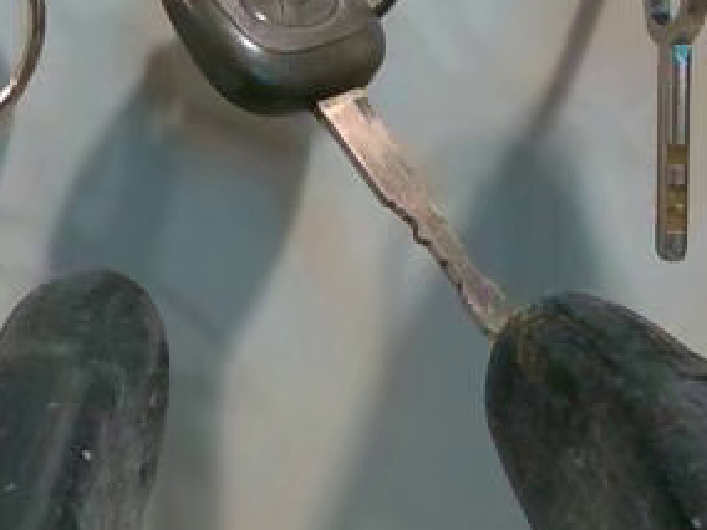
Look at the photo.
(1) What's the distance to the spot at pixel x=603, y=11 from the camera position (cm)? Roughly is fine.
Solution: 18 cm
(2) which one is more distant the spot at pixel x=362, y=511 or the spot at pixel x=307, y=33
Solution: The spot at pixel x=362, y=511
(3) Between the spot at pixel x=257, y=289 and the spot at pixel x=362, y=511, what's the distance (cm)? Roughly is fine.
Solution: 5 cm
